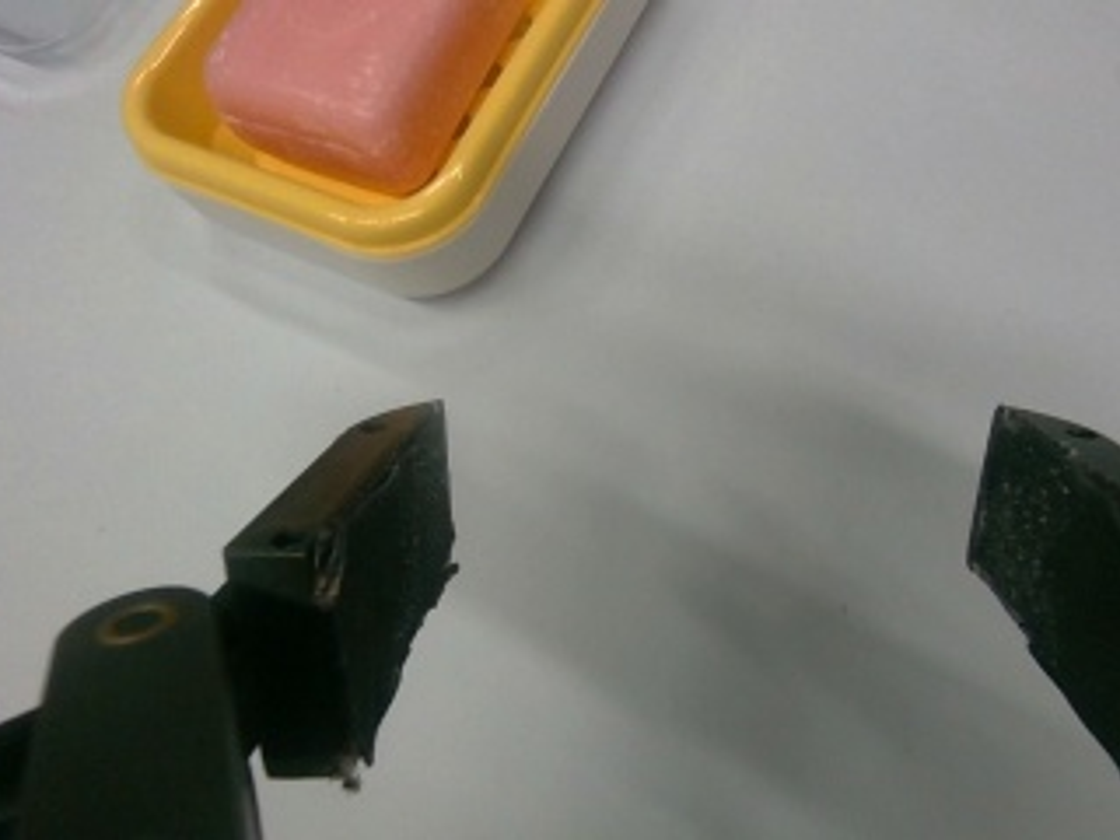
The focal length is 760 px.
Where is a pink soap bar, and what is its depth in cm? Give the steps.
Position in the image: (341, 78)
Edge pixels: (215, 98), (470, 98)
Size in the image = 470 − 215 = 255 px
Physical size ≈ 5.9 cm
Depth = focal length × physical size / size in the image = 760 × 5.9 / 255 = 17.6 cm
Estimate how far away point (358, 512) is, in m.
0.07
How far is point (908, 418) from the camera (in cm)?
16.7
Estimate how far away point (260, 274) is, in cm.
19.8
